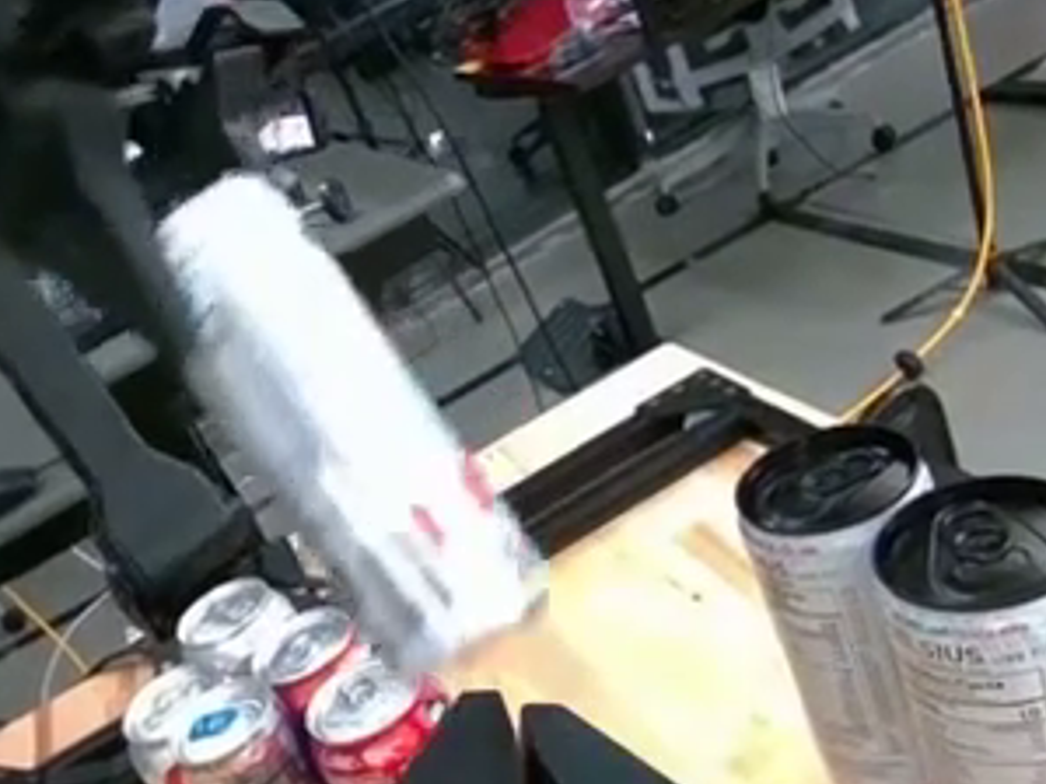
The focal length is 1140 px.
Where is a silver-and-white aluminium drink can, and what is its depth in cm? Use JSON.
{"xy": [306, 383], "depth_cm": 32.6}
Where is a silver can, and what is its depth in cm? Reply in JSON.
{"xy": [225, 628], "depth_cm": 58.8}
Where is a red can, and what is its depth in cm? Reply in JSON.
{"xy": [376, 708], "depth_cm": 48.1}
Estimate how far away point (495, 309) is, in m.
3.557
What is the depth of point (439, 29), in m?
3.190
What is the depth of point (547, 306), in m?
3.357
